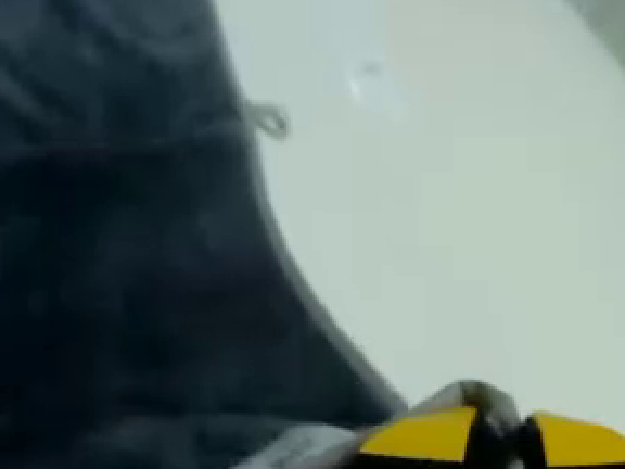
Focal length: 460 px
Give me the range from the camera to the white table at (x=487, y=183). Reply in plain English.
The camera sees the white table at (x=487, y=183) at a depth of 39.6 centimetres.

Estimate how far from the lens point (x=281, y=205) is. Reply in plain English.
The depth of point (x=281, y=205) is 32.4 centimetres.

Depth of point (x=207, y=231) from the viewer? Reply in plain English.
Point (x=207, y=231) is at a depth of 29.3 centimetres.

Say the depth of point (x=537, y=98). Reply in plain English.
Point (x=537, y=98) has a depth from the camera of 50.4 centimetres.

Next: point (x=98, y=235) or point (x=139, y=81), which is closer to the camera? Reply in plain English.
In the depth comparison of point (x=98, y=235) and point (x=139, y=81), the closer one is point (x=98, y=235).

What's the distance to point (x=411, y=324) from the camera position? Reply in plain English.
Relative to the camera, point (x=411, y=324) sits at a depth of 30.4 centimetres.

How far from the camera would you say point (x=237, y=211) is? Reply in plain English.
Measured from the camera, point (x=237, y=211) is 30.5 centimetres away.

Measure how far the white table at (x=487, y=183) and point (x=139, y=81) are from each other. Reply in plain English.
The white table at (x=487, y=183) and point (x=139, y=81) are 31.6 centimetres apart.

